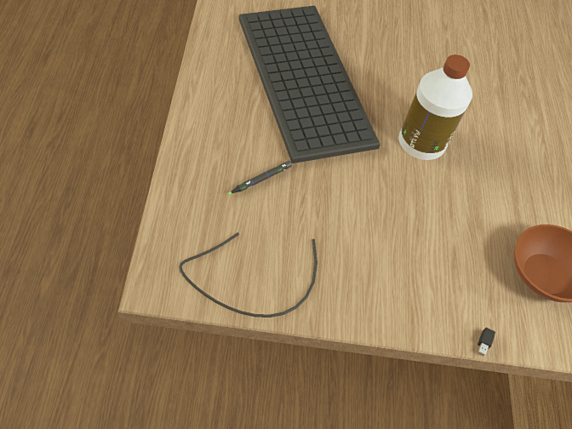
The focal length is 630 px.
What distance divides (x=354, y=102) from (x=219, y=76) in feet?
0.682

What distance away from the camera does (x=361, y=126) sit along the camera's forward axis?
90.7 cm

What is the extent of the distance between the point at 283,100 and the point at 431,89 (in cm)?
21.6

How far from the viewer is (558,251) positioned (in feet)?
2.741

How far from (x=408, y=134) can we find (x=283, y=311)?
0.318 metres

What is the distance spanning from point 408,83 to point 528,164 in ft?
0.706

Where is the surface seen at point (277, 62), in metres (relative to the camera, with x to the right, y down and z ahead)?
(-0.014, -0.231, 0.961)

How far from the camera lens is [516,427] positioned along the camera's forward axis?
5.372ft

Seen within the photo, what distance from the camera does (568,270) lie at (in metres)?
0.827

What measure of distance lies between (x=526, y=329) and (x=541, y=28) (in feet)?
1.884

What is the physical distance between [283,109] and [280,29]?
16.9 centimetres

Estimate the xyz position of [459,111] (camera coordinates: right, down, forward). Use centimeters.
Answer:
(22.4, -13.4, 82.9)

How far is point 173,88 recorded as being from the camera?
84.97 inches

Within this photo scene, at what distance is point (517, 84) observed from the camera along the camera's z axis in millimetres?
1014

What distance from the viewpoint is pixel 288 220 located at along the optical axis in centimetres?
82.6

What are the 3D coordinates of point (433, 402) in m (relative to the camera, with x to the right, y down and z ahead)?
(0.383, 0.488, 1.662)

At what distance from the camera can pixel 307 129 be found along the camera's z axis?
893 millimetres

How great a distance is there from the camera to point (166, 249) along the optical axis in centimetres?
78.2
